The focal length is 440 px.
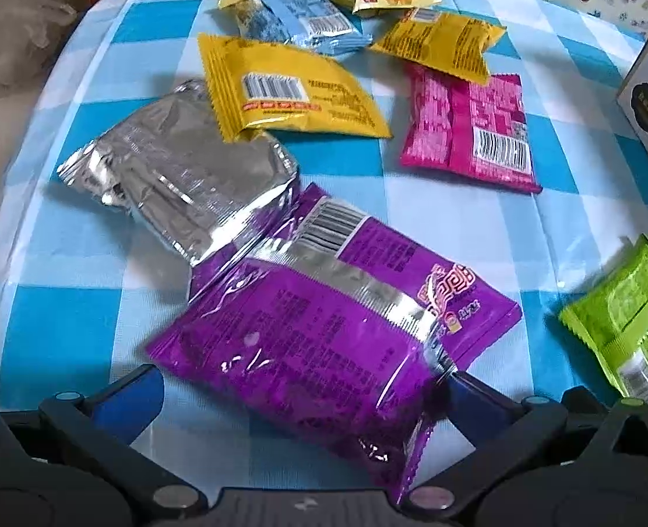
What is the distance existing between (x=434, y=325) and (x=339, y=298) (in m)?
0.031

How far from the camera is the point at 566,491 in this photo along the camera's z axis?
57 millimetres

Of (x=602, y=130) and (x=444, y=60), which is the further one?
(x=602, y=130)

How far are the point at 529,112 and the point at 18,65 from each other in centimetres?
73.9

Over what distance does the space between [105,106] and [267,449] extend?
0.195 metres

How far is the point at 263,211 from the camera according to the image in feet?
0.512

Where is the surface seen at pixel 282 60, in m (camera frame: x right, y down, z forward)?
(-0.019, -0.094, 0.185)

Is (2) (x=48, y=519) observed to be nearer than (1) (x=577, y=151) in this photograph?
Yes

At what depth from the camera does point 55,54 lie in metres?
0.562

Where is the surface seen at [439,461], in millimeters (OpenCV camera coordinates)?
(42, 71, 142)

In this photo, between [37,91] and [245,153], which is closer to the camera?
[245,153]

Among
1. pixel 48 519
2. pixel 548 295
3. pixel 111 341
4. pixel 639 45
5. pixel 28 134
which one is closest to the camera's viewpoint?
pixel 48 519

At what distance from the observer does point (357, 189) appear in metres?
0.191

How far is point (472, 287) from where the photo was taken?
141mm

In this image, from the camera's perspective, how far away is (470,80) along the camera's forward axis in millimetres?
201

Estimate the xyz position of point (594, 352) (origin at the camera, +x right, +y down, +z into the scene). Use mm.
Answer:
(117, 38, 158)

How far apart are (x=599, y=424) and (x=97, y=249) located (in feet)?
0.622

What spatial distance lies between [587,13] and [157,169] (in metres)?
0.423

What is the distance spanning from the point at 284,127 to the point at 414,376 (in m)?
0.114

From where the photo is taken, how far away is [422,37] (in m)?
0.217

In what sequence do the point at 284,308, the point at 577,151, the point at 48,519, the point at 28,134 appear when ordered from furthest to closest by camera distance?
the point at 577,151 > the point at 28,134 > the point at 284,308 > the point at 48,519

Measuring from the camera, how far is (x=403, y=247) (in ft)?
0.468

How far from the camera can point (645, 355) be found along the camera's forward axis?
0.153m
